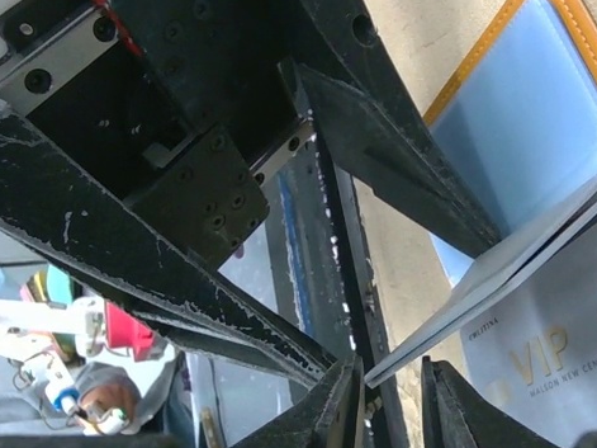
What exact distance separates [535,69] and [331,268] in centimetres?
19.4

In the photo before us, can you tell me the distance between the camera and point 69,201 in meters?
0.14

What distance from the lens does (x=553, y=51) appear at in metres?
0.15

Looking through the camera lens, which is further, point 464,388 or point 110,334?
point 110,334

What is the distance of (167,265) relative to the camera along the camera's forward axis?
0.480ft

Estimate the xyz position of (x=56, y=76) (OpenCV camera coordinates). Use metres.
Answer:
(-0.056, -0.035, 0.145)

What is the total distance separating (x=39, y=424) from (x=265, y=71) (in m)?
1.16

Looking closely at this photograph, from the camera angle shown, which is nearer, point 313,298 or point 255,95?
point 255,95

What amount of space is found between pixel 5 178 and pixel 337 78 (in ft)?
0.28

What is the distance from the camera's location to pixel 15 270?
275.4cm

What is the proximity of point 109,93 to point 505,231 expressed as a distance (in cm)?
12.2

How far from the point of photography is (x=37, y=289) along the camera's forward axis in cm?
262.7

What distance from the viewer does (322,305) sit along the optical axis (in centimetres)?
34.5

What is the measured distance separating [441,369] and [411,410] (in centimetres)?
14.1

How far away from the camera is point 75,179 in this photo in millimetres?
136

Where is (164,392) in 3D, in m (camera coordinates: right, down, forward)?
(-0.262, 0.337, 1.148)

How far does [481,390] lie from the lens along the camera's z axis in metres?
0.20

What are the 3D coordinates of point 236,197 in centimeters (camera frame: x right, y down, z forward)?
(-2.0, -0.9, 19.1)

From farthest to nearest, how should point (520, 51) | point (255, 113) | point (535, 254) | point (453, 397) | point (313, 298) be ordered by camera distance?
point (313, 298) > point (255, 113) > point (520, 51) > point (535, 254) > point (453, 397)

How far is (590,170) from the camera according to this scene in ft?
0.46

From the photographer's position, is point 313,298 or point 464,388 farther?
point 313,298

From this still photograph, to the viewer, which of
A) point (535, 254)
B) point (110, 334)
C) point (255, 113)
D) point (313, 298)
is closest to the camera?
point (535, 254)

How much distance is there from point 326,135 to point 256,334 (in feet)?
0.25
